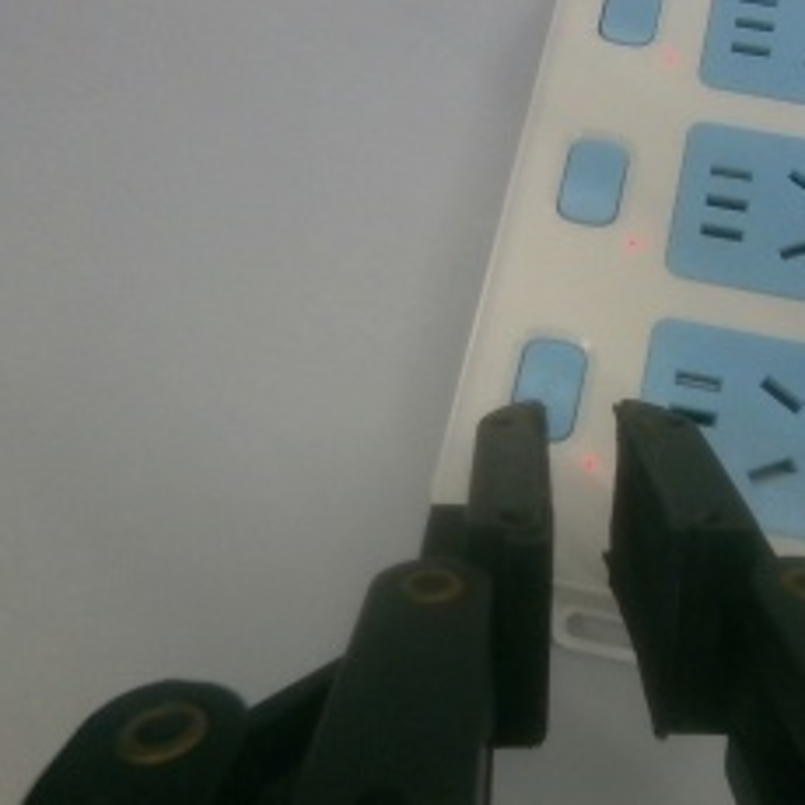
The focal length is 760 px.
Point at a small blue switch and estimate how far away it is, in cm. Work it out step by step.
Position in the image: (554, 362)
Opposite edges: (515, 382), (580, 395)
Span in pixels = √((580 − 515)² + (395 − 382)²) = 66 px
Actual span ≈ 1.2 cm
Depth = focal length × actual span / span in pixels = 760 × 1.2 / 66 = 13.8 cm
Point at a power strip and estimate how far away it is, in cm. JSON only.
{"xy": [687, 264], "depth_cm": 14.0}
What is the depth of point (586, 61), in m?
0.155
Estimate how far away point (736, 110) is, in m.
0.150
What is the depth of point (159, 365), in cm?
16.7
